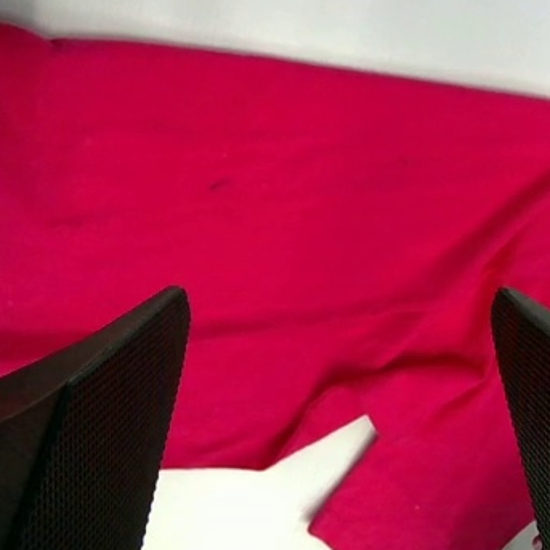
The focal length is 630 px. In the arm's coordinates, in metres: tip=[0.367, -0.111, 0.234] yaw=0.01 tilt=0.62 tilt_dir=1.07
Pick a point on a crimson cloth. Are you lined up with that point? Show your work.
Crimson cloth: pixel (342, 217)
Spot straight below the gripper: (211, 131)
Offset right in the image ~ 0.075 m
Offset up in the image ~ -0.058 m
Image right, in the arm's axes = (cos(yaw), sin(yaw)) = (cos(0.01), sin(0.01)) = (1.000, 0.010)
Image up, in the arm's axes = (-sin(yaw), cos(yaw)) = (-0.010, 1.000)
Move = offset right * image right + offset up * image up = 0.075 * (1.000, 0.010) + (-0.058) * (-0.010, 1.000) = (0.076, -0.057) m
Target = tip + move = (0.367, -0.111) + (0.076, -0.057) = (0.443, -0.168) m
Length of the move = sqrt(0.076**2 + (-0.057)**2) = 0.095 m
Lined up (within 0.02 m)? 0.095 >= 0.02, so no
